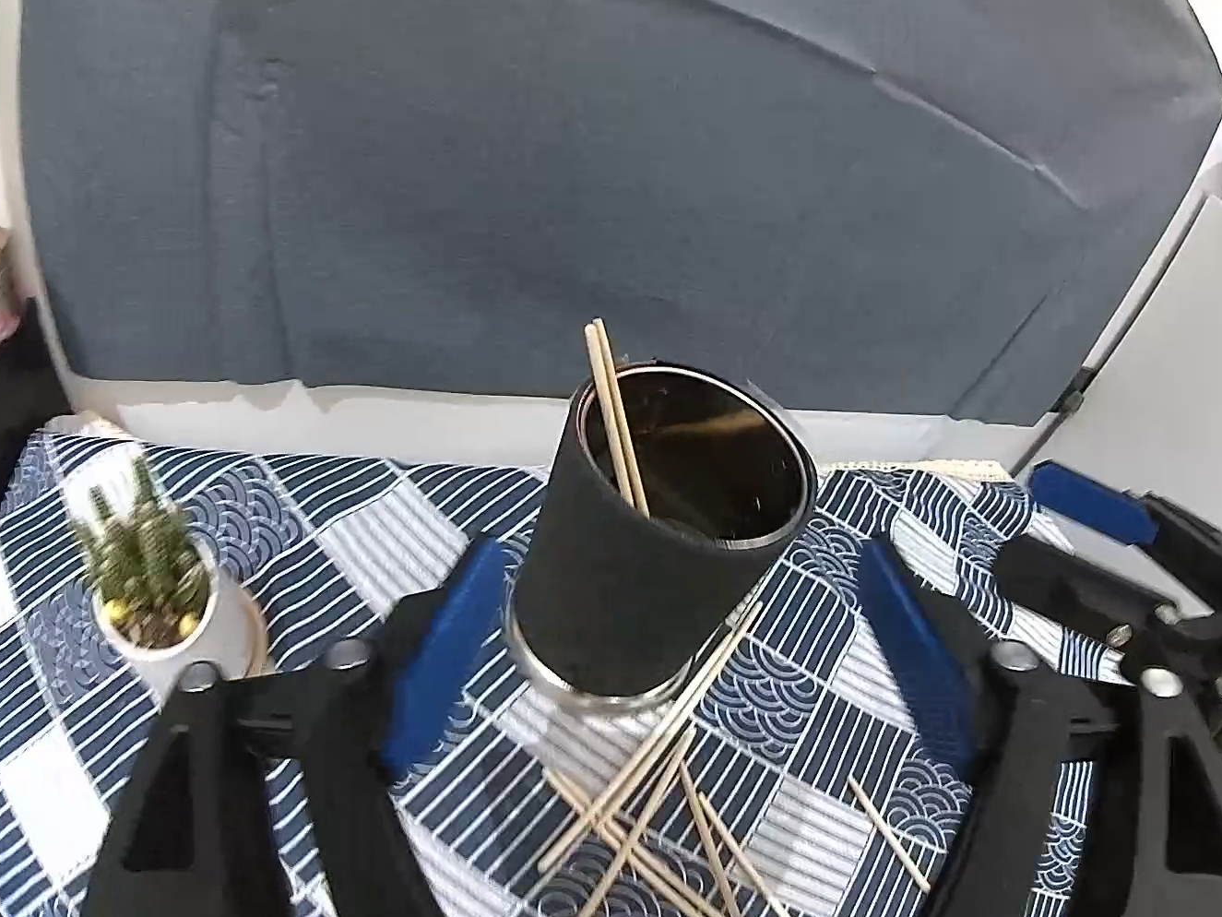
[INFO] the black cylindrical holder at (621, 593) est. width: 9 centimeters.
[INFO] true distance the black cylindrical holder at (621, 593) to the pale wooden chopstick at (856, 790): 22 centimeters.
